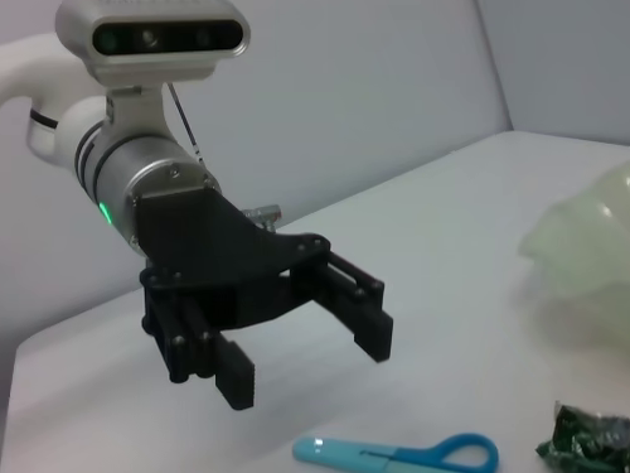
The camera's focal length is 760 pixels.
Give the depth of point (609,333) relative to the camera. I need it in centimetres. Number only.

44.0

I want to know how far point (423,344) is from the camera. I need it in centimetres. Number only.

49.8

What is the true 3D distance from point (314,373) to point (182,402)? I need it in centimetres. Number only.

9.7

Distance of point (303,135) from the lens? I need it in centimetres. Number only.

85.3

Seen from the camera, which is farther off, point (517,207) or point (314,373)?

point (517,207)

